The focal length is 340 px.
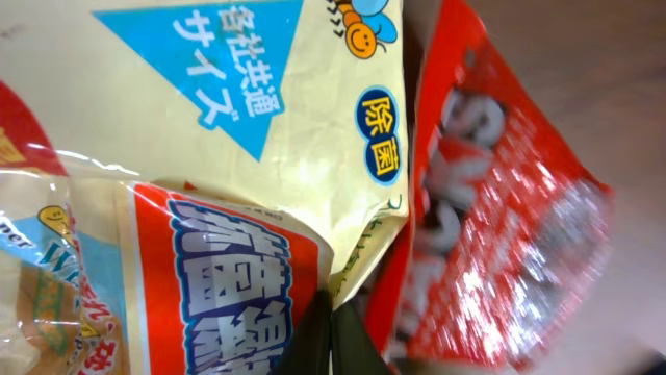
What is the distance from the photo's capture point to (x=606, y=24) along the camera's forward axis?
0.150 meters

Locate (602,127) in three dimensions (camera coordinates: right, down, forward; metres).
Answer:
(0.140, -0.032, 0.175)

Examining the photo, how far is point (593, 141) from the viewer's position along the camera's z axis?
0.580 feet

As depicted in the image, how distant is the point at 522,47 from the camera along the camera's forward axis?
13.8cm

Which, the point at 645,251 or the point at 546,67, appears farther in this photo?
the point at 645,251

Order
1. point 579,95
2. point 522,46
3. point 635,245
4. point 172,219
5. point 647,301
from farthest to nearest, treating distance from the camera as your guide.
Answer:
point 647,301
point 635,245
point 579,95
point 522,46
point 172,219

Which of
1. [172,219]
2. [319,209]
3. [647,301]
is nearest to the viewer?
[172,219]

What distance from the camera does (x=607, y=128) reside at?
17.7cm

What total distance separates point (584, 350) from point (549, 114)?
0.731 ft

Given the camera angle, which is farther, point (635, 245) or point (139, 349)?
point (635, 245)

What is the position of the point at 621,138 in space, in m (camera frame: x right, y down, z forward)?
(0.159, -0.028, 0.185)

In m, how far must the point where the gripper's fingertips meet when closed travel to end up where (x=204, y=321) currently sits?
0.033

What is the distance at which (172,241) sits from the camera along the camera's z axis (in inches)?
3.23

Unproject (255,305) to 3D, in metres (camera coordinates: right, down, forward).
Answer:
(-0.021, 0.031, 0.089)

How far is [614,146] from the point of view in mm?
185

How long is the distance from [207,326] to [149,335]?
1.4 centimetres

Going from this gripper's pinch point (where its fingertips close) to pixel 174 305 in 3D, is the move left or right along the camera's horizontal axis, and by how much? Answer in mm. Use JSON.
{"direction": "left", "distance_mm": 39}

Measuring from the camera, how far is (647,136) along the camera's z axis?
19.2 cm

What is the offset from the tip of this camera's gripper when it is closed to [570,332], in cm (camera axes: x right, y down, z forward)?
(17.8, 7.4, 15.4)

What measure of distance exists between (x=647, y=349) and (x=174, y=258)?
0.432 metres

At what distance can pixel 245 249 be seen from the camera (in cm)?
8.7

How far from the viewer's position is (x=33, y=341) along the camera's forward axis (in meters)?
0.104

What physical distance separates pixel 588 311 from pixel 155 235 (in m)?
0.295

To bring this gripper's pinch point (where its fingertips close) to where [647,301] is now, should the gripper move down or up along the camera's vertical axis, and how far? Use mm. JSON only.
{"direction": "down", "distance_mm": 60}

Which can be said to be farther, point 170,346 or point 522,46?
point 522,46
